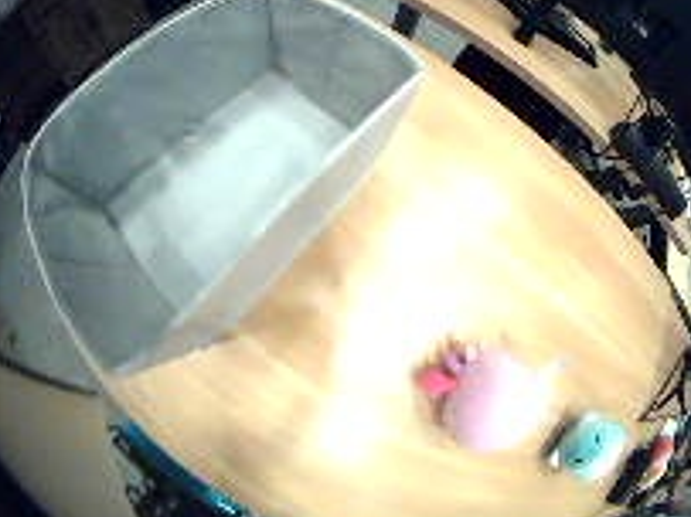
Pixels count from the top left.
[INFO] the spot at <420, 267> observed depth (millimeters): 322
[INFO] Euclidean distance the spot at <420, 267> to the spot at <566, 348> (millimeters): 292
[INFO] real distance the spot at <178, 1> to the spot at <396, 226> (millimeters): 2533
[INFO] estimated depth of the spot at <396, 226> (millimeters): 325
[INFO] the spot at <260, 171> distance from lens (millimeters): 298
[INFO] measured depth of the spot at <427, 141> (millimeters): 343
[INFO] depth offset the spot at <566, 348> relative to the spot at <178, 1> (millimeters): -813
